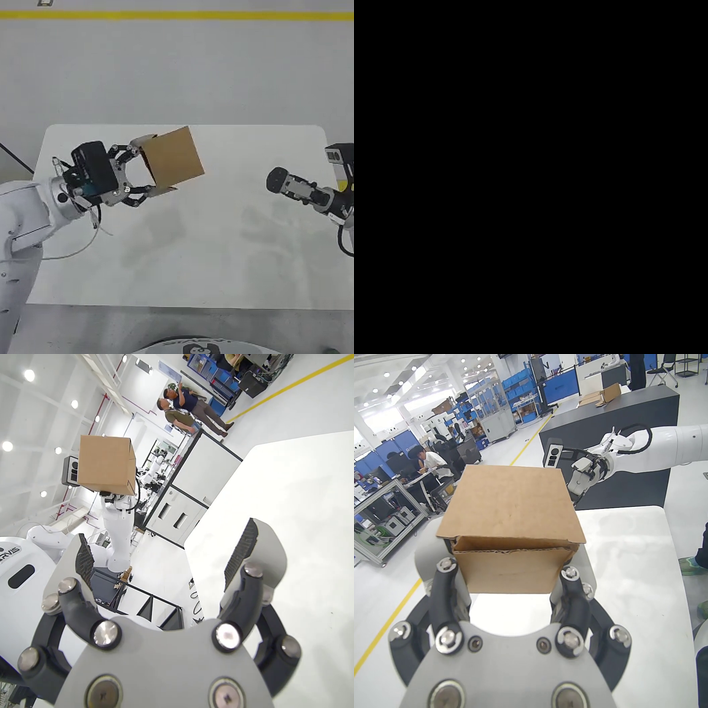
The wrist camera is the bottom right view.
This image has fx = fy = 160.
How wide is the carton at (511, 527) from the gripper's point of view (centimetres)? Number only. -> 8.5
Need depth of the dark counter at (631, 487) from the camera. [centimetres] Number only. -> 106.7
